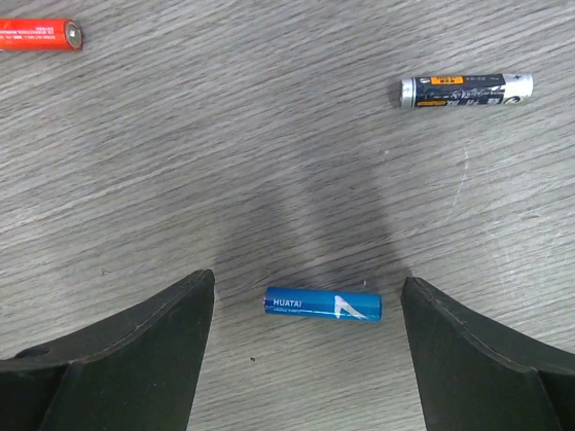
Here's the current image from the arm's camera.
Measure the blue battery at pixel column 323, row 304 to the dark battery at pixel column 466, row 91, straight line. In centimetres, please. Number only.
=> 8.7
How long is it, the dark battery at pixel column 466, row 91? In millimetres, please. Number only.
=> 43
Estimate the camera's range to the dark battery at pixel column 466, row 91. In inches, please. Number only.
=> 5.1
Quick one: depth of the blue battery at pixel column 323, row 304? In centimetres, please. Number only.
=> 14.5
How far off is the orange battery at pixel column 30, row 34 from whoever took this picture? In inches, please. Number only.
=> 5.3
